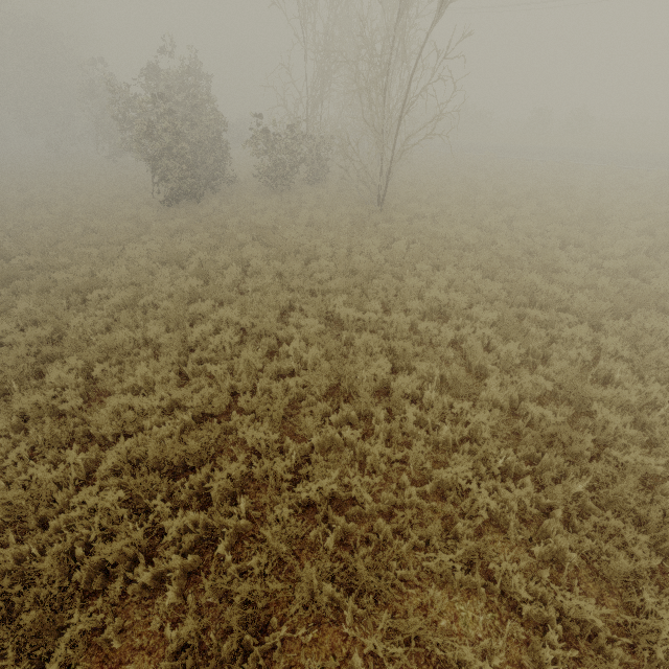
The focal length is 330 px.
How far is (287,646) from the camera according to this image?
3.59 meters

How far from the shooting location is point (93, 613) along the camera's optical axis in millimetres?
3707

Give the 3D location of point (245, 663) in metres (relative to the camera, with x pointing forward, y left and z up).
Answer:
(3.50, 0.93, -3.44)

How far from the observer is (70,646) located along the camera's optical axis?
3.56 meters

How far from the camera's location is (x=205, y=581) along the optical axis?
380 centimetres

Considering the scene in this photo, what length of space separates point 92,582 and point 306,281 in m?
7.72

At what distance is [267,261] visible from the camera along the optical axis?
38.0ft

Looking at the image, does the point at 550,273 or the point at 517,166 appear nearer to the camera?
the point at 550,273

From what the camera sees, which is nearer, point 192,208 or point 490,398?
point 490,398

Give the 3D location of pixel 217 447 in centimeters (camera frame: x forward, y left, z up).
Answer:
(568, 198, -193)

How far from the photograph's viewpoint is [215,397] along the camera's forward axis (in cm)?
642

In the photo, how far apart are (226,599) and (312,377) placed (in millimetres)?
3536

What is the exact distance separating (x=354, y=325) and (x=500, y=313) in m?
3.40

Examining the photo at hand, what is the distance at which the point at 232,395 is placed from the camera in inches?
263

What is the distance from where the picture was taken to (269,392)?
6602 mm

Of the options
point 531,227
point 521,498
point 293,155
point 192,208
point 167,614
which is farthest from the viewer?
point 293,155

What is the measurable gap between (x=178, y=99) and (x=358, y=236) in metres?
14.4

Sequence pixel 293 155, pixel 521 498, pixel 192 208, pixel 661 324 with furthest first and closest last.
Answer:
pixel 293 155
pixel 192 208
pixel 661 324
pixel 521 498

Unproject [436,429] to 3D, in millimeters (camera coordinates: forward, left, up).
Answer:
(5457, -1663, -1543)

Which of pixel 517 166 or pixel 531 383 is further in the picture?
pixel 517 166

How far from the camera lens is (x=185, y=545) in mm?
4203
